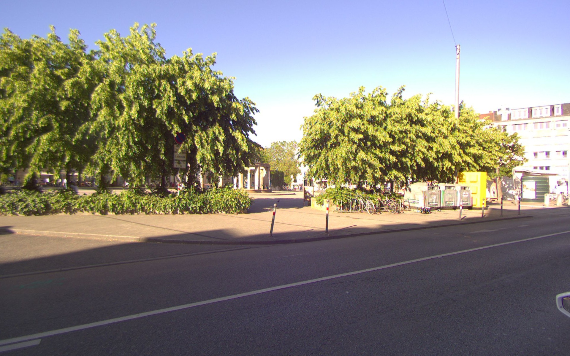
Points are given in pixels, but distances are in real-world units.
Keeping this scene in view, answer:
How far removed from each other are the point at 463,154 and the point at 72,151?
870 inches

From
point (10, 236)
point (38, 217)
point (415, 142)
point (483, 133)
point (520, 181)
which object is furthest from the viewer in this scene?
point (520, 181)

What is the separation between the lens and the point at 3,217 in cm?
1077

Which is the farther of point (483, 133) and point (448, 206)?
point (483, 133)

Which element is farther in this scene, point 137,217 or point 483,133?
point 483,133

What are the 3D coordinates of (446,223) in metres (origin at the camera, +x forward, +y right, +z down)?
(12.34, 6.70, 1.76)

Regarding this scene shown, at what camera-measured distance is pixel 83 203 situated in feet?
40.5

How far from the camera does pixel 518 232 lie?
9.46 m

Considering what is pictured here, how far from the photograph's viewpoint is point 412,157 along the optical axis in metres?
18.0

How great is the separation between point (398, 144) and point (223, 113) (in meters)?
9.91

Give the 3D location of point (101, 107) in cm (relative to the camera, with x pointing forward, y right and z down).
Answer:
(1112, -707, -264)

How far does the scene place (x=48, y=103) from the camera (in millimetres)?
12879

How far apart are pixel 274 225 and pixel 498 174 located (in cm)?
3794

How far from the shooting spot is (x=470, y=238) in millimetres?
8283

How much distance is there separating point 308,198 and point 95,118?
12172mm

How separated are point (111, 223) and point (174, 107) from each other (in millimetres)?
5223

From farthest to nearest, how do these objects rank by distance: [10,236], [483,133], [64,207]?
1. [483,133]
2. [64,207]
3. [10,236]

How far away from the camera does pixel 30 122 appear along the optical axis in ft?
36.7

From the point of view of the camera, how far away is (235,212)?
13.8 m

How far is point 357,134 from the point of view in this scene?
1498 cm

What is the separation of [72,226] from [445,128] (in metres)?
20.7

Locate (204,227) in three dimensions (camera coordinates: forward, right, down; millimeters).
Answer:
(9547, -2705, 1484)

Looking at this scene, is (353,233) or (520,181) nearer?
(353,233)
